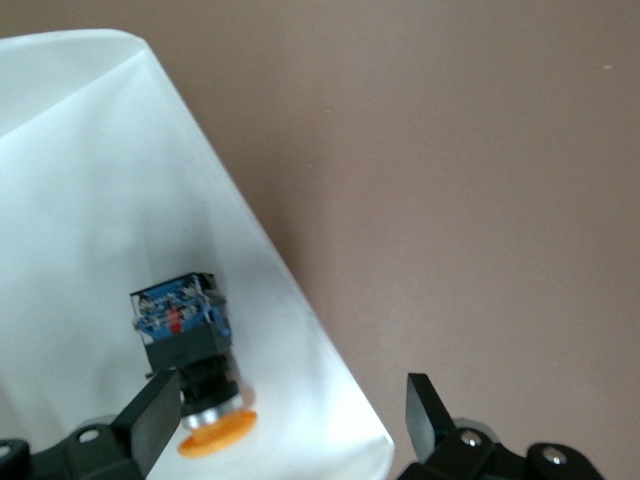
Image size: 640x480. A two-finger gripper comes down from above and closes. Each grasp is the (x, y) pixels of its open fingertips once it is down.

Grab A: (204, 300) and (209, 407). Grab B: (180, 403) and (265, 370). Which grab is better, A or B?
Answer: B

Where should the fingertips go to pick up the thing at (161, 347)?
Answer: [[157, 369], [257, 337]]

